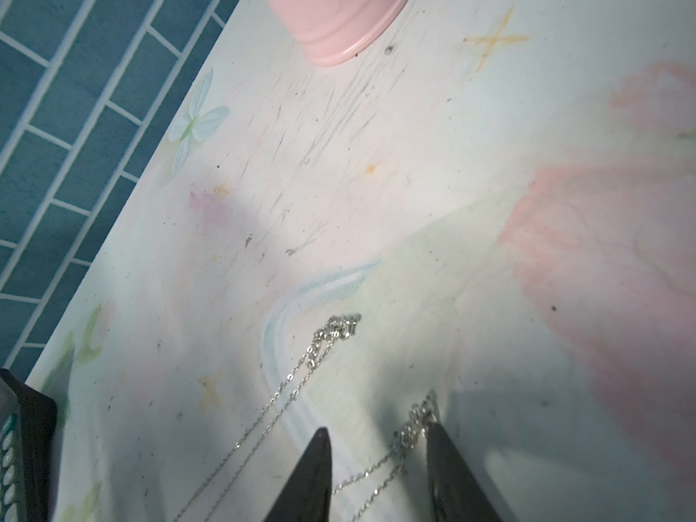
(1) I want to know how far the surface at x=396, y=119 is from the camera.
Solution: 150 millimeters.
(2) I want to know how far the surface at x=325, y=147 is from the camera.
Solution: 176 millimeters.
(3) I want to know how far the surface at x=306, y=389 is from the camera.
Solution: 132 millimeters.
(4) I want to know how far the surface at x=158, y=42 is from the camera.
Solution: 366 millimeters.
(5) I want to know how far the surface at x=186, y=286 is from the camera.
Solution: 221 millimeters.
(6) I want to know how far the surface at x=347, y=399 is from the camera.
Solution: 118 millimeters.
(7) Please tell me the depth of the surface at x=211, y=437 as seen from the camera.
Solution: 159 millimeters.
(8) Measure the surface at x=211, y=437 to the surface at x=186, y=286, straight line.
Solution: 103 millimeters.
